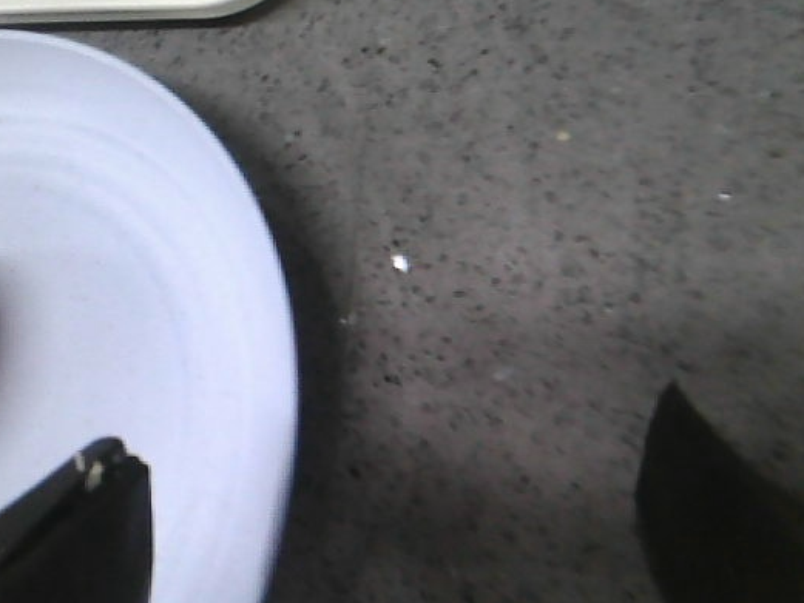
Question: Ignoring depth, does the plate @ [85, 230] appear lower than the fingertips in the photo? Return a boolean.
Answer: False.

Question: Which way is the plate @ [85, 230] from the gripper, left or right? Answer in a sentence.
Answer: With respect to the fingers, the plate @ [85, 230] is located on the left.

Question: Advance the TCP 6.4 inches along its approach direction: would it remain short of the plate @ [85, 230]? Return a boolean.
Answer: false

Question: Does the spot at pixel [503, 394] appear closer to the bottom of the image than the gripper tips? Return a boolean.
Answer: False.

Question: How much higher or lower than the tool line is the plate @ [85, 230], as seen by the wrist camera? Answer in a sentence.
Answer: Relative to where the jaws point in the wrist view, the plate @ [85, 230] is 0.3 inches up.

